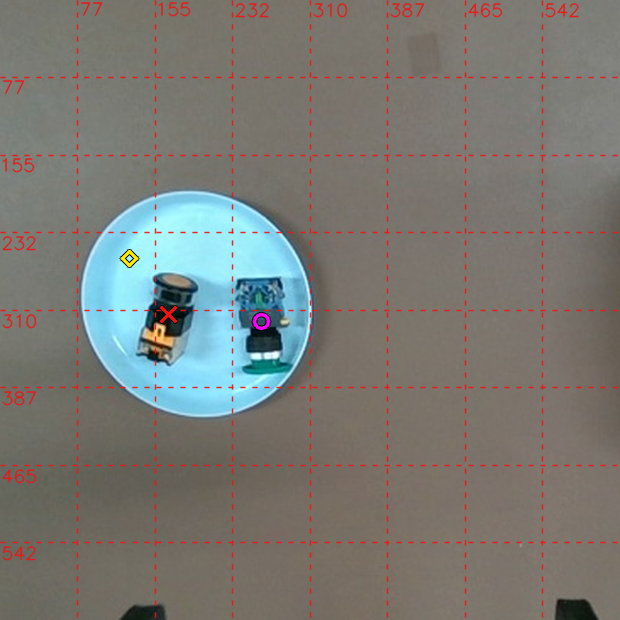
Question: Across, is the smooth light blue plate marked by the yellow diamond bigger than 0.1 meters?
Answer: yep

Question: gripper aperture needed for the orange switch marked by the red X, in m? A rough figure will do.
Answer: 0.03 meters

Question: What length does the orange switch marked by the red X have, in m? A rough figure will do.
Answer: 0.07 meters

